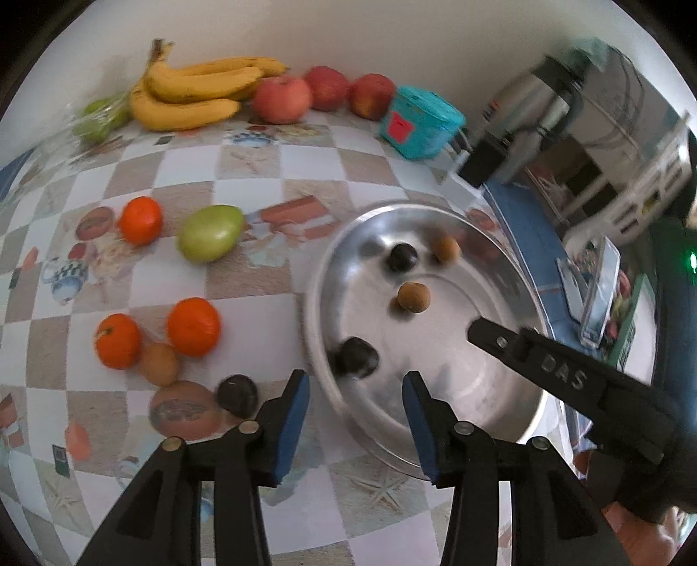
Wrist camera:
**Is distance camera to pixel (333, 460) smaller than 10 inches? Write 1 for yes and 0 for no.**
1

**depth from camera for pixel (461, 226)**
9.7 inches

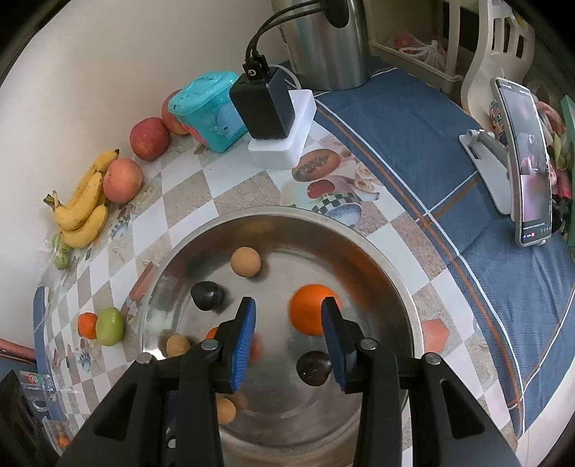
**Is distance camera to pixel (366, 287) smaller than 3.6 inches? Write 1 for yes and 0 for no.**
0

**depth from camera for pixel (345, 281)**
6.4 inches

